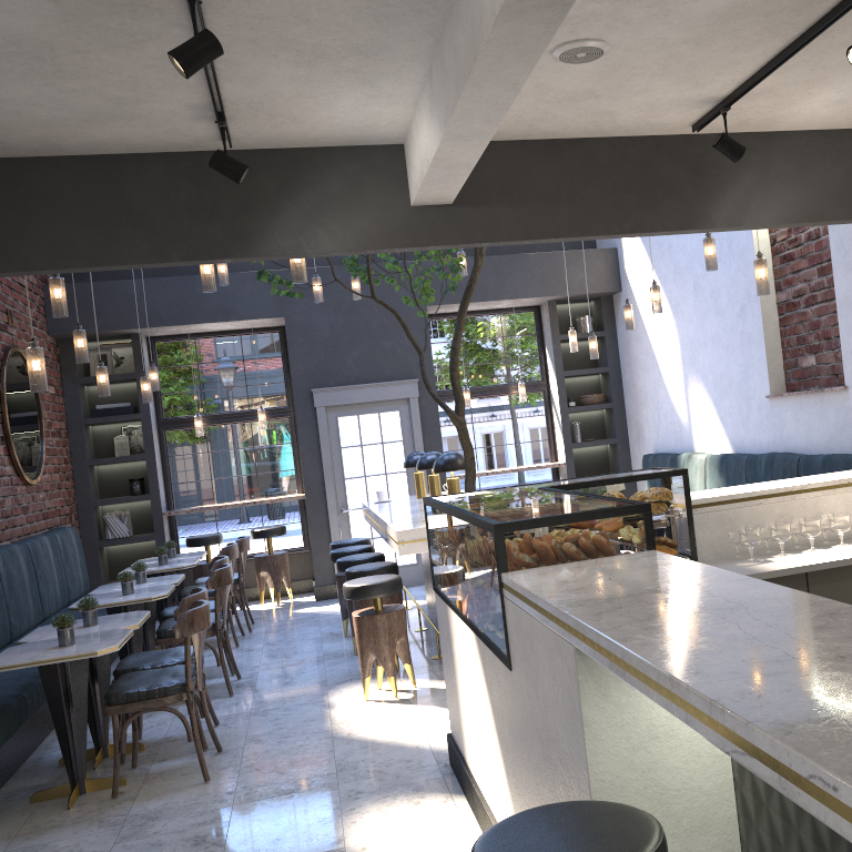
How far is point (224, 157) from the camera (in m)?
4.01
